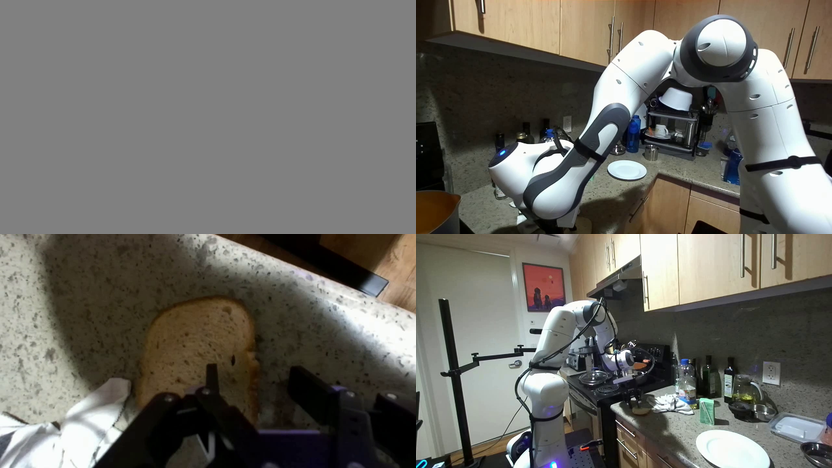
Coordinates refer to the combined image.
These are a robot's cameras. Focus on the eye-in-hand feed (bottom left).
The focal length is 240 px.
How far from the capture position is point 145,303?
0.664 ft

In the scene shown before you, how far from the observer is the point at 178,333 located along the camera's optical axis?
175 millimetres

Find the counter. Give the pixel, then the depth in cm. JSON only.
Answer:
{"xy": [97, 283], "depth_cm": 22.0}

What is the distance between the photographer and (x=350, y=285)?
821 millimetres

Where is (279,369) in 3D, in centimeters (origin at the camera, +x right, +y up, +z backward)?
(4.9, -1.2, -16.5)

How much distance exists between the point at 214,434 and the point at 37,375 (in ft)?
0.755

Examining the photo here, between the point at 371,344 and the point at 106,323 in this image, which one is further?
the point at 106,323

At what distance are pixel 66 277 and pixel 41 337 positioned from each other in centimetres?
6.7

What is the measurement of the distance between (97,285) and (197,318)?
11.3cm

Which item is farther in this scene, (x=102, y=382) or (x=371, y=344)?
(x=102, y=382)

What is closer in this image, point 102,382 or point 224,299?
point 224,299

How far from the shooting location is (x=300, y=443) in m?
0.090

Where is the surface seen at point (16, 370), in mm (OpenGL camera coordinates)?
(-207, -20, -256)

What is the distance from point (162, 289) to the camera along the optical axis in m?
0.197

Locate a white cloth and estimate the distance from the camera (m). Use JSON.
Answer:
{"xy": [92, 412], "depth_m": 0.205}

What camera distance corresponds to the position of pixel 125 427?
0.206 metres

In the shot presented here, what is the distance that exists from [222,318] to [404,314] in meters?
0.112

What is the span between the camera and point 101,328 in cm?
21.8

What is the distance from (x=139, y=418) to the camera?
0.101 m
